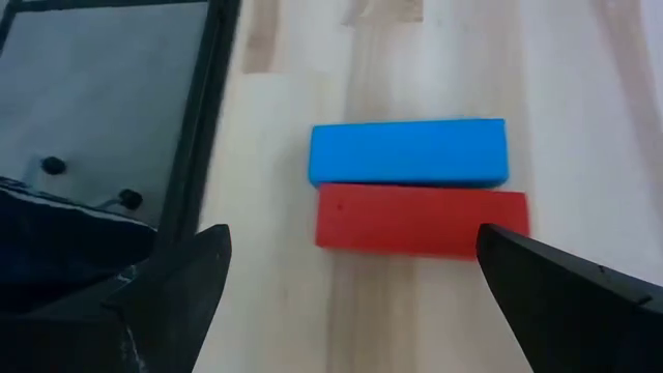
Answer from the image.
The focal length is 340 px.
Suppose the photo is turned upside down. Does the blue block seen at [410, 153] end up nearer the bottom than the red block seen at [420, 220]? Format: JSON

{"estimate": "yes"}

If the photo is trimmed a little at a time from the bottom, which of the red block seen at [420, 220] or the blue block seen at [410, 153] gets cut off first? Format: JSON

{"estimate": "the red block"}

